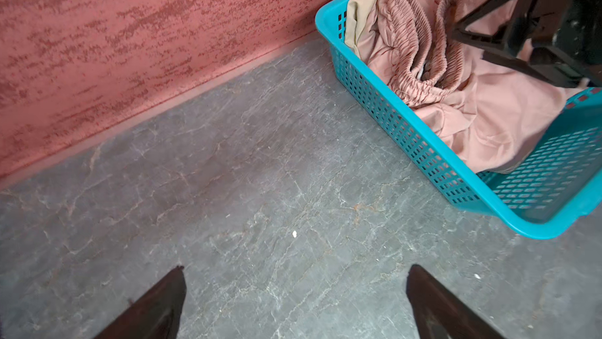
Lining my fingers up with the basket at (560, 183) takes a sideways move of 0.286 m right.
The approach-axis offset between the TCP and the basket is 0.134 m.
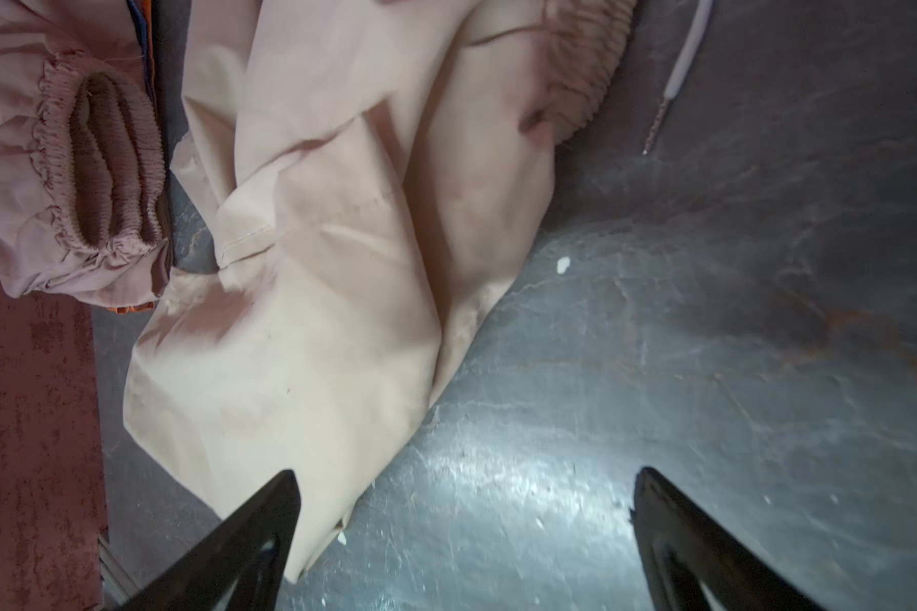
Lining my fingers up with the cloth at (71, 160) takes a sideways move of 0.312 m left.
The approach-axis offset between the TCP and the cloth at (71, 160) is 0.236 m.
